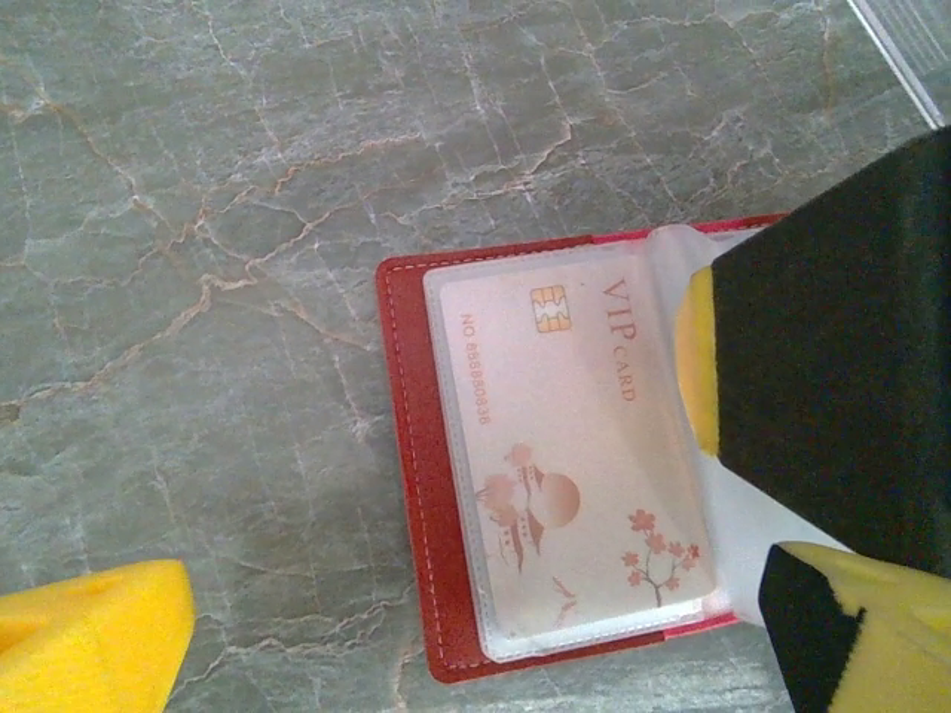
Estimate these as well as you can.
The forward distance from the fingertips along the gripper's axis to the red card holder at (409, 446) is 5 centimetres.
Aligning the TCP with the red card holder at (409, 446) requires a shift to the left.
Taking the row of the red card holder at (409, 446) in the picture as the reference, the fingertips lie below it.
